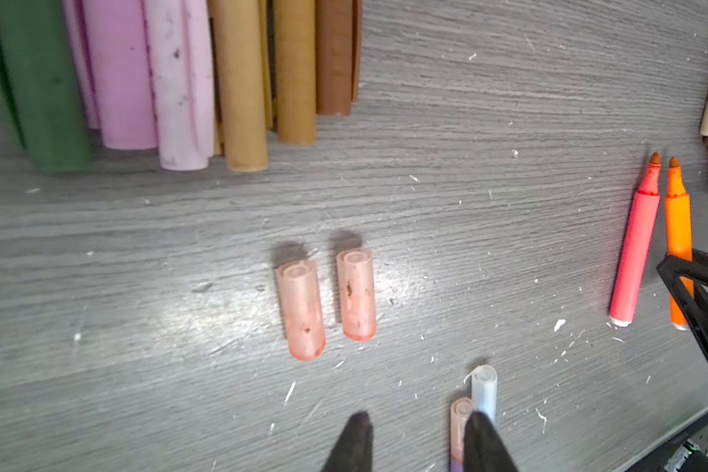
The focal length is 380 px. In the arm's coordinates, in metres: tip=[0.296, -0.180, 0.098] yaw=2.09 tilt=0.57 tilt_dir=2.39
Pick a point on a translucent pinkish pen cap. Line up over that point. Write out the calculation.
Translucent pinkish pen cap: at (296, 277)
Going straight down, the gripper lands at: (321, 311)
Error right in the image ≈ -0.008 m
Error up in the image ≈ 0.015 m
Image right, in the arm's axes = (cos(yaw), sin(yaw)) = (cos(2.09), sin(2.09)) = (-0.496, 0.868)
Image up, in the arm's axes = (-sin(yaw), cos(yaw)) = (-0.868, -0.496)
Move = error right · image right + error up · image up = -0.008 · (-0.496, 0.868) + 0.015 · (-0.868, -0.496) = (-0.009, -0.014) m
New position = tip + move = (0.296, -0.180) + (-0.009, -0.014) = (0.287, -0.194) m
Length of the move = √((-0.009)² + (-0.014)²) = 0.017 m
Lined up before moving (within 0.02 m)? 0.017 < 0.02, so yes
